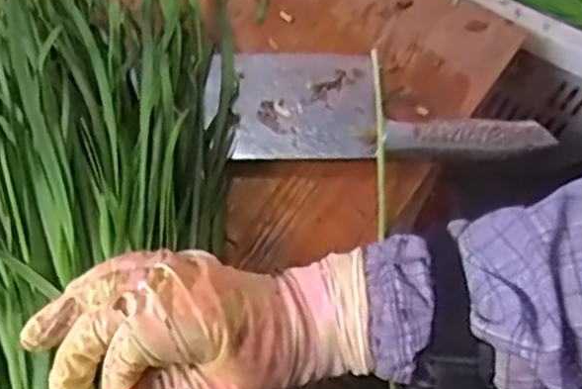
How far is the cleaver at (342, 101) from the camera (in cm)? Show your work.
Opposite edges: (206, 123), (543, 126)
Real size ≈ 23.9 cm
Size in pixels = √((543 − 206)² + (126 − 123)²) = 337 px
Focal length ≈ 690 px
Distance = focal length × real size ÷ size in pixels = 690 × 23.9 ÷ 337 = 48.9 cm
